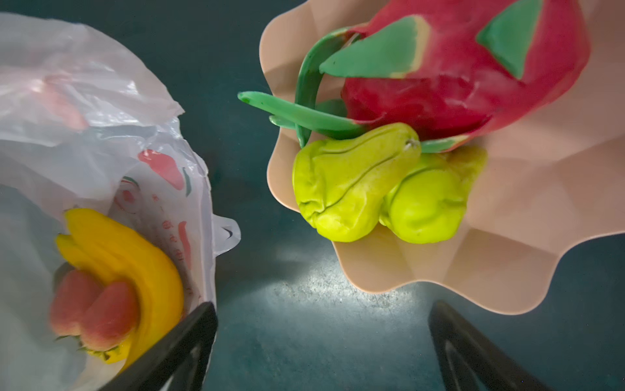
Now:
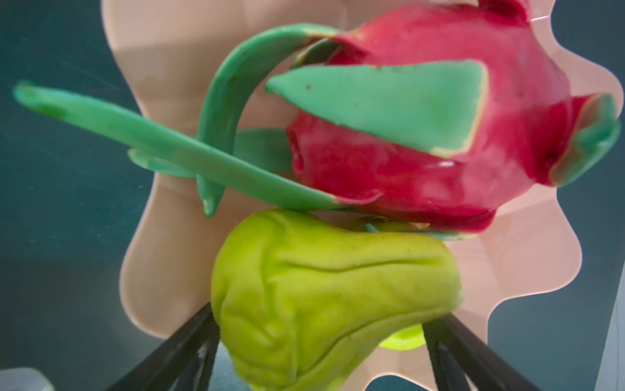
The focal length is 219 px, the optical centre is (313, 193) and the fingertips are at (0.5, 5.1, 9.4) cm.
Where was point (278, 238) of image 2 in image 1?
[323, 145]
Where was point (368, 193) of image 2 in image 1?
[376, 116]
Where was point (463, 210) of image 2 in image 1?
[455, 119]
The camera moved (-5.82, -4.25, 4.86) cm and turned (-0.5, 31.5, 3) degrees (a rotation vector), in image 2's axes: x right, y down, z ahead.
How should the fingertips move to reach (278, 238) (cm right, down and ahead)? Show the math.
Same point in image 1: (323, 145)
Lens distortion: small, but non-square pixels can throw off triangulation
Depth by eye ≈ 7.5 cm
Right of the camera = (x − centre x) × depth ÷ focal length = (278 − 313) × 7.5 ÷ 219 = -1.2 cm
Down from the camera = (y − centre y) × depth ÷ focal length = (238 − 193) × 7.5 ÷ 219 = 1.5 cm
From the fingertips = (right, down, depth) − fingertips = (-1.2, 1.5, 7.5) − (0.5, 5.1, 9.4) = (-1.7, -3.6, -1.9) cm
Is that point where the fingertips would close? no
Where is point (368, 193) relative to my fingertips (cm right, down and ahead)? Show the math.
Same point in image 1: (376, 116)
Lens distortion: small
Without the rotation = (376, 116) rotated by (0.5, -31.5, -3) degrees = (248, 114)
Disparity in x = 248 − 368 = -120 px
Pixels from centre = 248 − 313 = -65 px
Depth = (focal length × move right − pixels from centre × move ahead) ÷ disparity = (219 × (-5.82) − (-65) × 4.86) ÷ (-120) = (-1274.58 − (-315.9)) ÷ (-120) = -958.68 ÷ (-120) = 8.0 cm
Right of the camera = (x − centre x) × depth ÷ focal length = (368 − 313) × 8.0 ÷ 219 = 2.0 cm
Down from the camera = (y − centre y) × depth ÷ focal length = (193 − 193) × 8.0 ÷ 219 = 0.0 cm
From the fingertips = (right, down, depth) − fingertips = (2.0, 0.0, 8.0) − (0.5, 5.1, 9.4) = (1.5, -5.1, -1.4) cm
Is that point where the fingertips would close? no
